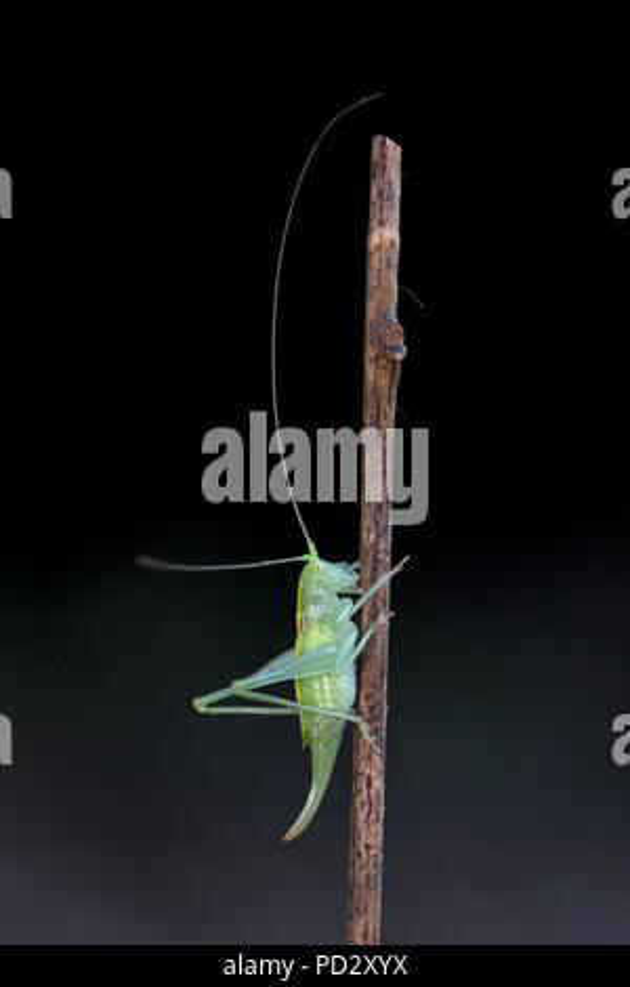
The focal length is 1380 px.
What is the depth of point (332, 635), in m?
0.118
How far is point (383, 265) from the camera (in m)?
0.106
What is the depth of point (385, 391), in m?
0.106
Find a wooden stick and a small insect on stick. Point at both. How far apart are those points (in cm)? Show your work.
Wooden stick: at (374, 540), depth ≈ 10.8 cm
Small insect on stick: at (313, 620), depth ≈ 12.0 cm
Offset across the image ≈ 0.9 cm
Depth offset = 12.0 - 10.8 = 1.2 cm
Total distance = √(offset across the image² + depth offset²) = √(0.9² + 1.2²) = 1.5 cm
